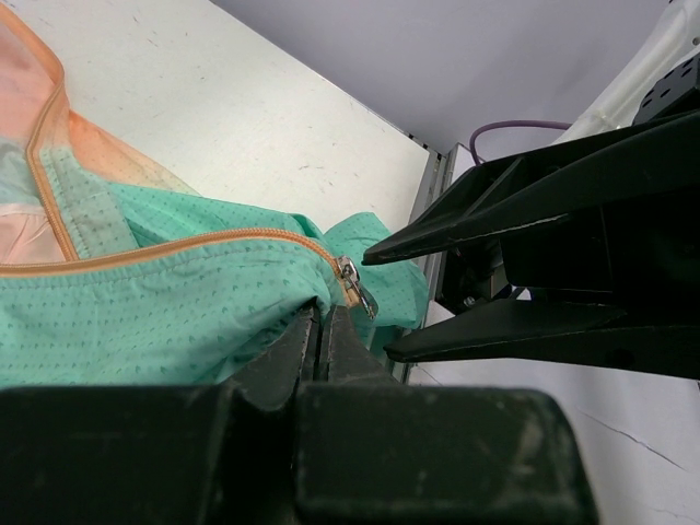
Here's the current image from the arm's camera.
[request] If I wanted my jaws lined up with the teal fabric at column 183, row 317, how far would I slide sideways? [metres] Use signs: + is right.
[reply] -0.052
